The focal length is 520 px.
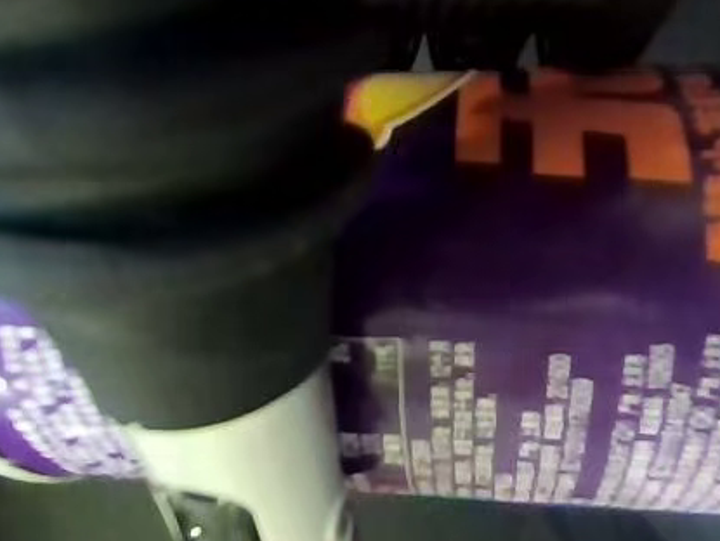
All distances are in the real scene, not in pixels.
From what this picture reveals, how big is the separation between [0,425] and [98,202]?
6.1 cm

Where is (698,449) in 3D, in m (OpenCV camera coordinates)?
(0.048, 0.026, 0.072)

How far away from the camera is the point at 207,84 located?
0.147 ft

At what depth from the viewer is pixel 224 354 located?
59 mm

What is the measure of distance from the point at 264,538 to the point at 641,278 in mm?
63

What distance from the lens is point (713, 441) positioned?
71 mm

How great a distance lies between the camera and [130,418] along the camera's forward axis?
64 mm

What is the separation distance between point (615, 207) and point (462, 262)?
0.073ft

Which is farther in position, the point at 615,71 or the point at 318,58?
the point at 615,71

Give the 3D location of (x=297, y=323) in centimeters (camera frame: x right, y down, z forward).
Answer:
(-0.7, 0.6, 6.2)

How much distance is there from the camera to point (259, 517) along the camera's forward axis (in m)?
0.072

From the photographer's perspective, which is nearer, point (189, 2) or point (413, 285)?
point (189, 2)

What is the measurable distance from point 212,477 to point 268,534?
1.4 cm

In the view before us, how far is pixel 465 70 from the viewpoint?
0.295 feet

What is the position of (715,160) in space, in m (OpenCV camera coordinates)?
(0.050, -0.015, 0.072)

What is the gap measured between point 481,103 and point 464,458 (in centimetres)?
5.4

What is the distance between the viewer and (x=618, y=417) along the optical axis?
0.071 metres

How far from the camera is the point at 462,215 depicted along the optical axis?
7.3 cm

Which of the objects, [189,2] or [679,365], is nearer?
[189,2]

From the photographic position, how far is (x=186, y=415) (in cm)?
6.2

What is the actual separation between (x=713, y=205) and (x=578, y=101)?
24 millimetres
